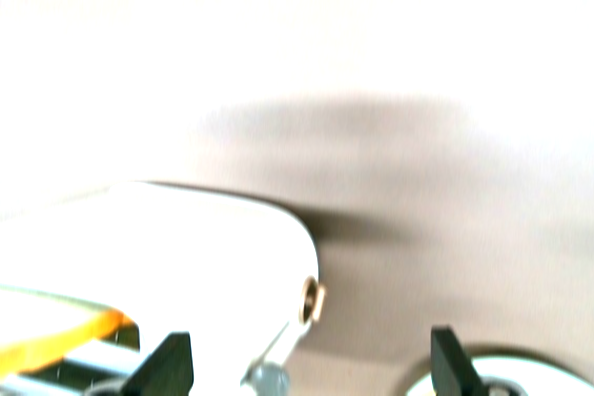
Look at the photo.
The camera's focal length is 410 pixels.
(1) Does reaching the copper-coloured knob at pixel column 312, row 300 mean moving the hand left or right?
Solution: left
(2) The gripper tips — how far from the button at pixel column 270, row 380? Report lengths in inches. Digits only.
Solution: 4.1
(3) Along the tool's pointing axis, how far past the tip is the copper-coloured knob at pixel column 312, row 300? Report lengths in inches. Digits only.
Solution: 6.8
